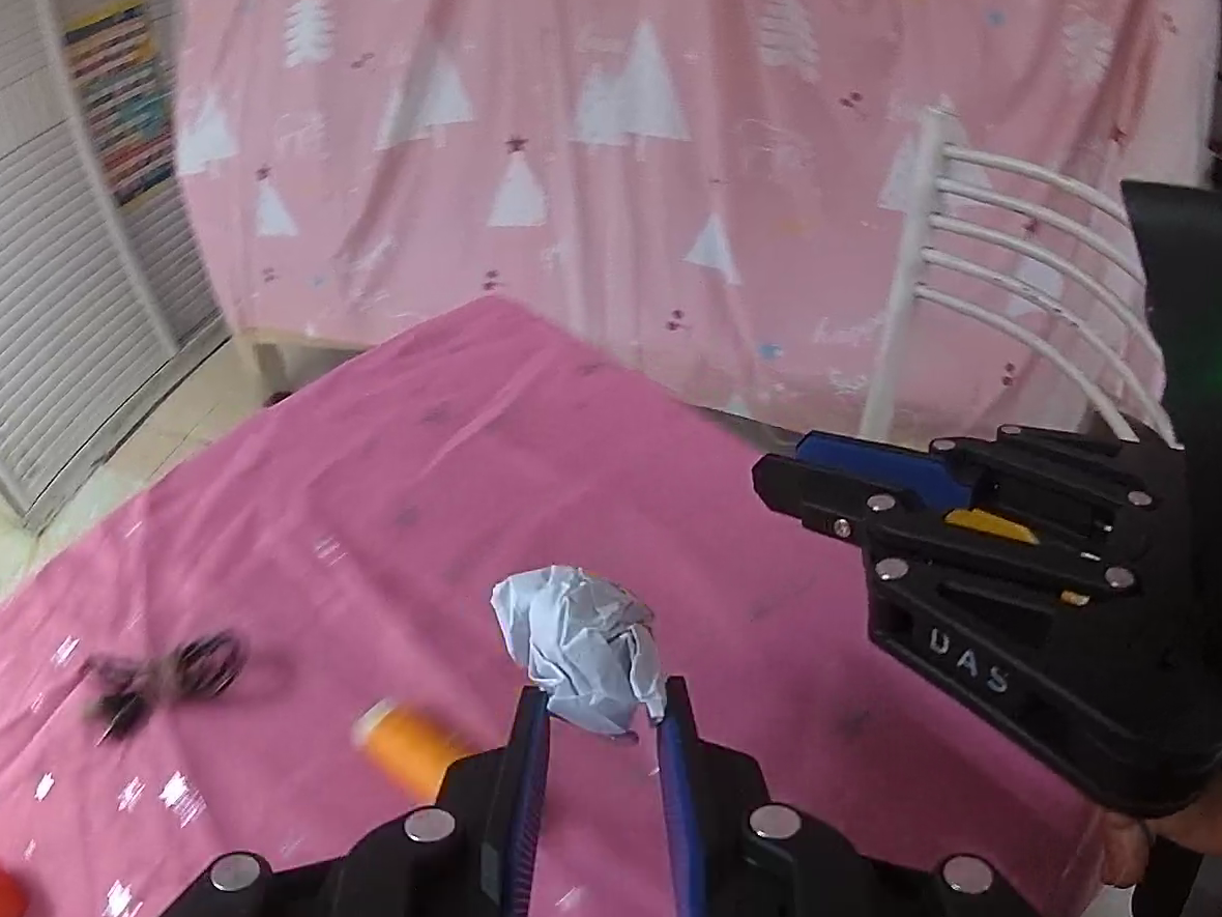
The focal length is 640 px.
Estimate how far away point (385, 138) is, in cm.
96.2
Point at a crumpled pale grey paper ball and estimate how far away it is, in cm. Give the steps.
Pixel: (582, 656)
Edges: (521, 668), (653, 637)
Apparent size = sqrt((653 - 521)**2 + (668 - 637)**2) = 136 px
Physical size ~ 2.4 cm
Depth = focal length * physical size / apparent size = 640 * 2.4 / 136 = 11.3 cm
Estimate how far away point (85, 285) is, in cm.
129.4
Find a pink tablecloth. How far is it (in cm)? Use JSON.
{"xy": [349, 506], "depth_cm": 25.4}
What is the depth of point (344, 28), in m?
0.818
